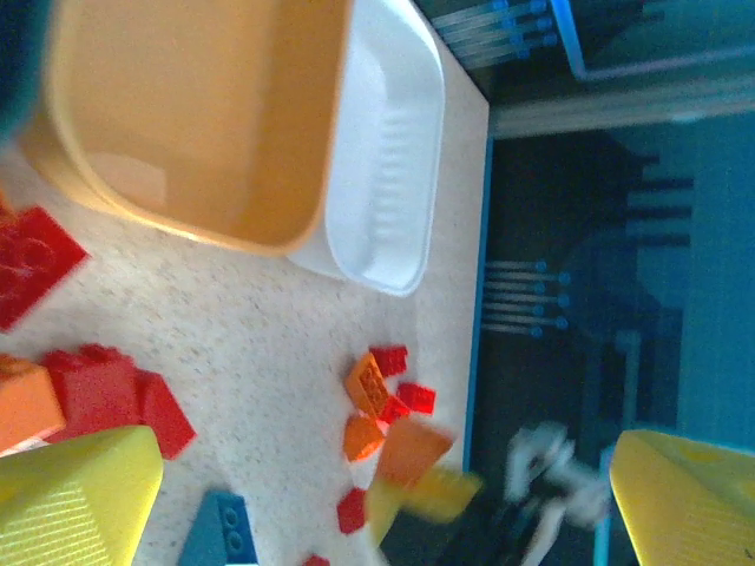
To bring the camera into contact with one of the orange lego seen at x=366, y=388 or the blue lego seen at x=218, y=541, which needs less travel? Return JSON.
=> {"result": "the blue lego"}
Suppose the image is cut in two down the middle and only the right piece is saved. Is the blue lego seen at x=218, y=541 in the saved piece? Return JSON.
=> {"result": "no"}
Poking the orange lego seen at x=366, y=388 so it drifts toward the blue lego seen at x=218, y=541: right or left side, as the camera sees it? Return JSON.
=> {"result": "right"}
